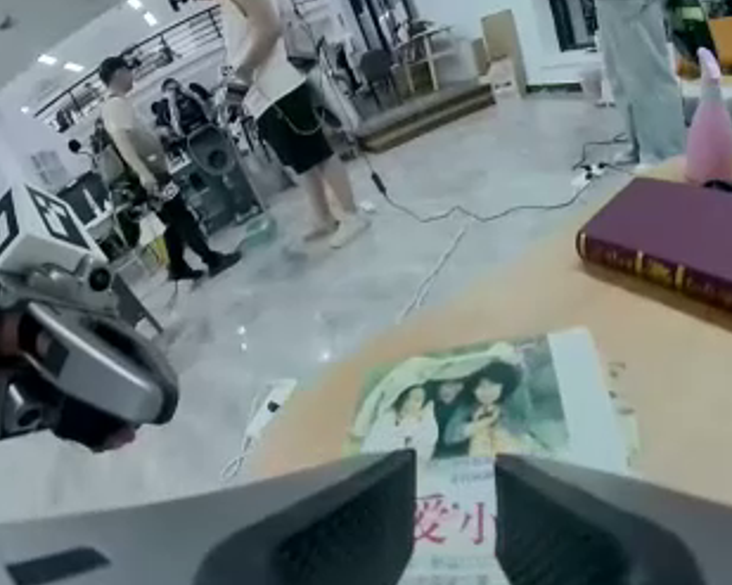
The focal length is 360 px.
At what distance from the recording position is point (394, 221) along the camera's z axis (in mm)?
2010

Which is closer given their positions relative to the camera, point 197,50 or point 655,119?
point 655,119

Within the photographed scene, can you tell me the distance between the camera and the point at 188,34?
452.4 cm

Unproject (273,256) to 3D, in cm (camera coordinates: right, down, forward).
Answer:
(-62.3, -23.6, 245.2)

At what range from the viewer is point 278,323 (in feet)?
5.534

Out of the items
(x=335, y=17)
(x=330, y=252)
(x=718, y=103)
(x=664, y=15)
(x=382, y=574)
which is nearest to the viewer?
(x=382, y=574)

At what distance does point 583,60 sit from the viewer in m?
2.550

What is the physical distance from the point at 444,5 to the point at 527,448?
5193mm

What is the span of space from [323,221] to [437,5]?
3.741 meters

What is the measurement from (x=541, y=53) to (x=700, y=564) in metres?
4.277

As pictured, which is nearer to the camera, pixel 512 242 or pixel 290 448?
pixel 290 448

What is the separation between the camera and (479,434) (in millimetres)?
196

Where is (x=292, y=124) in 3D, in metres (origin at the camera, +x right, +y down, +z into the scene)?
(-0.388, -0.830, 1.730)

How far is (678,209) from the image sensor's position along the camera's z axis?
1.016ft

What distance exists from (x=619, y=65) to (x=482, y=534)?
70.98 inches

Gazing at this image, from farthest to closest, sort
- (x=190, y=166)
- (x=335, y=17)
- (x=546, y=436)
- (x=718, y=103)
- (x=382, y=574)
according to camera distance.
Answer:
(x=335, y=17) > (x=190, y=166) > (x=718, y=103) > (x=546, y=436) > (x=382, y=574)

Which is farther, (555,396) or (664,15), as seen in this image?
(664,15)

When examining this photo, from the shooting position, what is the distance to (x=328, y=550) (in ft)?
0.243

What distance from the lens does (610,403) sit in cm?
18.0

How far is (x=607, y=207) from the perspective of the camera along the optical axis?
38.2 cm

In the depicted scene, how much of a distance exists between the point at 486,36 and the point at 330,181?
117.11 inches

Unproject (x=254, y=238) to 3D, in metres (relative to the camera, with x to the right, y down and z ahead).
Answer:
(-0.899, -0.432, 2.913)

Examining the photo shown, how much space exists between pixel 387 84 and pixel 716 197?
194.69 inches
